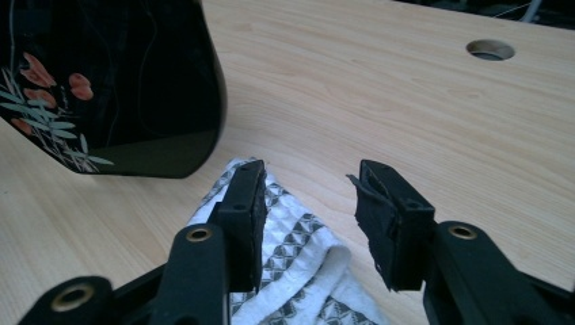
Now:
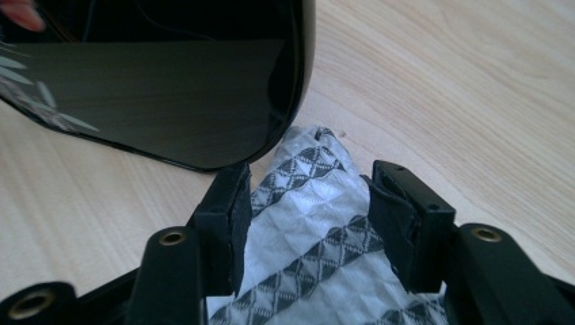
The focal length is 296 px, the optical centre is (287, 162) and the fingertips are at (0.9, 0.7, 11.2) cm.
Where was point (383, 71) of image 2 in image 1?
[290, 124]
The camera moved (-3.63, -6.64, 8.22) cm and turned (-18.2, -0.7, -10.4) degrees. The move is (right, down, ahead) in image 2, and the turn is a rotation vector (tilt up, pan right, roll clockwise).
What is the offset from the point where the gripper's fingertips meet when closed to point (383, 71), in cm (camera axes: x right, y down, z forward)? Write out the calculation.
In image 1: (290, 124)
Lens distortion: small
Without the rotation = (290, 124) rotated by (18.2, 0.7, 10.4) degrees = (311, 23)
Parallax in x = 311 - 383 = -72 px
Pixels from centre = 311 - 287 = 24 px
Depth = (focal length * move right - pixels from centre * move ahead) / parallax = (296 * (-3.63) - 24 * 8.22) / (-72) = (-1074.48 - 197.28) / (-72) = -1271.76 / (-72) = 17.7 cm
Right of the camera = (x - centre x) * depth / focal length = (383 - 287) * 17.7 / 296 = 5.7 cm
Down from the camera = (y - centre y) * depth / focal length = (71 - 162) * 17.7 / 296 = -5.4 cm
From the fingertips = (right, down, depth) - fingertips = (5.7, -5.4, 17.7) - (0.9, 0.7, 11.2) = (4.8, -6.1, 6.5) cm
Is that point where the fingertips would close? no
